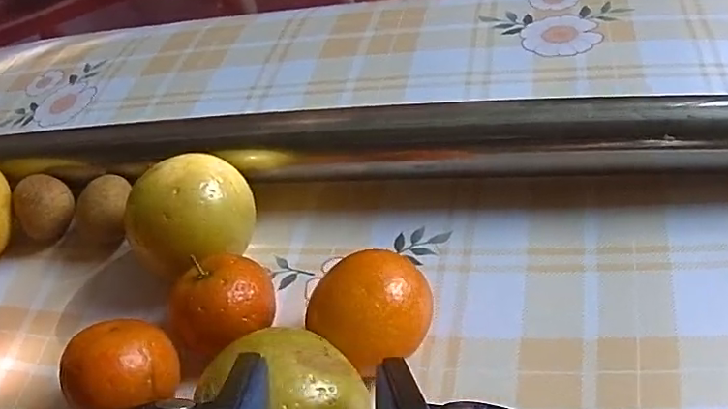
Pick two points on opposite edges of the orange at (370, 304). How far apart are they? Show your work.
Physical span ≈ 3.5 cm
Opposite edges: (330, 270), (419, 345)
Span in pixels = √((419 − 330)² + (345 − 270)²) = 116 px
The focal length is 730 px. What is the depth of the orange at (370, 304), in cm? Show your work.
Depth = focal length × physical span ÷ span in pixels = 730 × 3.5 ÷ 116 = 22.0 cm
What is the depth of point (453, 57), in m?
0.327
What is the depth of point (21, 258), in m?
0.301
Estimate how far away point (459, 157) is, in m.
0.251
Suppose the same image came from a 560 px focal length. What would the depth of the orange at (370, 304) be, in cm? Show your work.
Depth = focal length × physical span ÷ span in pixels = 560 × 3.5 ÷ 116 = 16.9 cm
